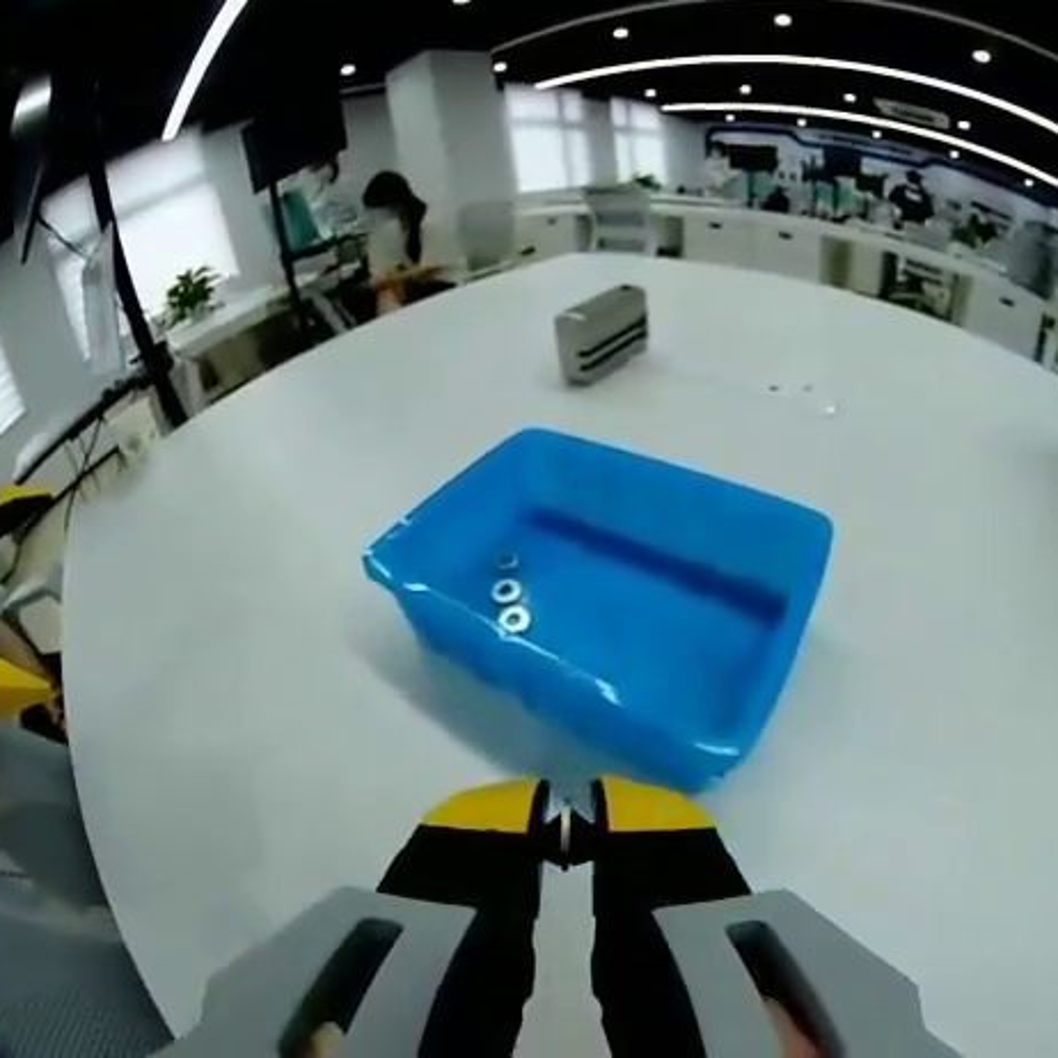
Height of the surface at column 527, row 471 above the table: 0.034m
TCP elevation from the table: 0.050m
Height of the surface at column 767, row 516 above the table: 0.046m
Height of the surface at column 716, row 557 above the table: 0.015m
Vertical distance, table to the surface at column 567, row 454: 0.046m
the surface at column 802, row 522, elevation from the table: 0.050m
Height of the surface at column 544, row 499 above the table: 0.015m
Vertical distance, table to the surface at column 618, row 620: 0.000m
